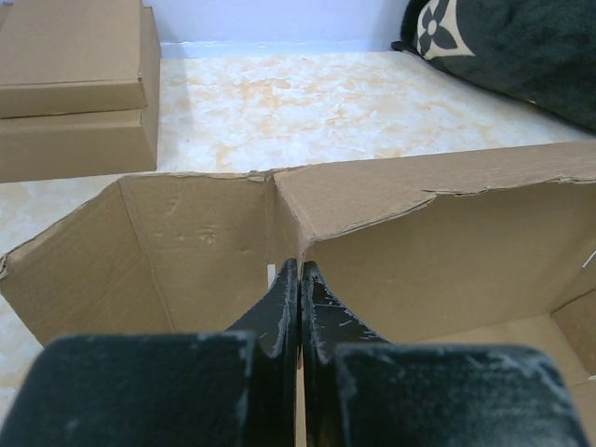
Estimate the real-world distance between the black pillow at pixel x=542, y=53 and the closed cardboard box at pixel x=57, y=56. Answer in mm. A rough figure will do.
540 millimeters
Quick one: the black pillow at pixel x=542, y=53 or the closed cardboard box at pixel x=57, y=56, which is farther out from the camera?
The black pillow
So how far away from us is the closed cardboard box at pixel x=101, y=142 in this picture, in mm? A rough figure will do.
349 millimeters
